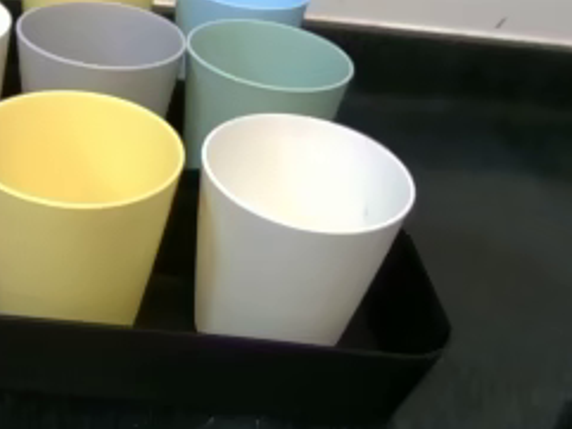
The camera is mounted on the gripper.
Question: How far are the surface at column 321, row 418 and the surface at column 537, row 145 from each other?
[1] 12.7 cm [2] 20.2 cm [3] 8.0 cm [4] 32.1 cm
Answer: 4

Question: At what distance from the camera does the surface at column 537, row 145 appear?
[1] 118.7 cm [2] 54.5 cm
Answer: 2

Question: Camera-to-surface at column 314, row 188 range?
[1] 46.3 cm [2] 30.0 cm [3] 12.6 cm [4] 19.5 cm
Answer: 2

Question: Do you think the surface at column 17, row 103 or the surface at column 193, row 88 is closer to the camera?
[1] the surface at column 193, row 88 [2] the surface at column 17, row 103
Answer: 2

